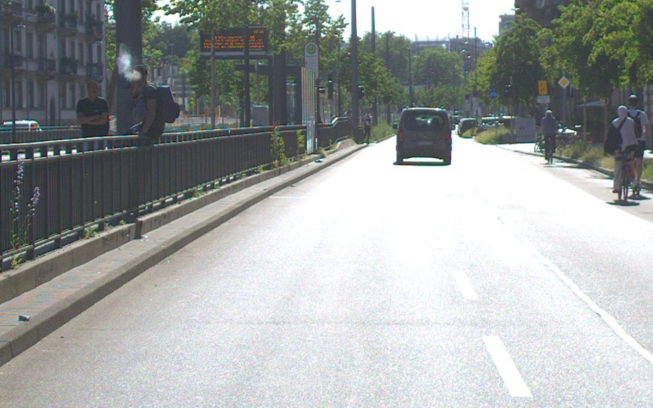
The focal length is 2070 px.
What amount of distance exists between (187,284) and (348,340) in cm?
461

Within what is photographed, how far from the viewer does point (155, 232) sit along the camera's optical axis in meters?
23.4

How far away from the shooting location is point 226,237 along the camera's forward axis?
1005 inches

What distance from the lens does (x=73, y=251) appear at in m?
18.5

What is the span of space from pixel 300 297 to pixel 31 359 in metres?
5.02

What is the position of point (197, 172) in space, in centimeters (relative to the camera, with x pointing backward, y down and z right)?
(-2898, -43, -180)

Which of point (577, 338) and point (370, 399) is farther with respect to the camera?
point (577, 338)

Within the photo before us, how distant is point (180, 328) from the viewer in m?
15.0

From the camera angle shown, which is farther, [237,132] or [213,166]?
[237,132]

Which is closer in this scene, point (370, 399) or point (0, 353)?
point (370, 399)

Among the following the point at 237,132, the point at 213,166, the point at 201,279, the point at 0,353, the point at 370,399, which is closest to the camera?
the point at 370,399

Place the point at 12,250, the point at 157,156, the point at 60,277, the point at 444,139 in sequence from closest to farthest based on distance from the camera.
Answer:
the point at 12,250 → the point at 60,277 → the point at 157,156 → the point at 444,139

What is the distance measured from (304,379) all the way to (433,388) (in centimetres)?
87

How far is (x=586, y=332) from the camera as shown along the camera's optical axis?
14956 mm

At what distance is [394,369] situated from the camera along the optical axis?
12769 millimetres

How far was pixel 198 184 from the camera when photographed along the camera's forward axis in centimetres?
2898

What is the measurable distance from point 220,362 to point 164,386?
3.58ft

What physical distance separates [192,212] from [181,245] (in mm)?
4865

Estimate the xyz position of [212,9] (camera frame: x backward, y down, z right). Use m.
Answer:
(-41.83, -3.91, -2.30)

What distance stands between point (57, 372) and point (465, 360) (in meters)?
2.56

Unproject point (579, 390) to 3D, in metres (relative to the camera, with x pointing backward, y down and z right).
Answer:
(-11.84, 1.06, 1.45)

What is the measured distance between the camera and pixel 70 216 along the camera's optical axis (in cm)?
1836

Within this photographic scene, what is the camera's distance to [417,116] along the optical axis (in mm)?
65392
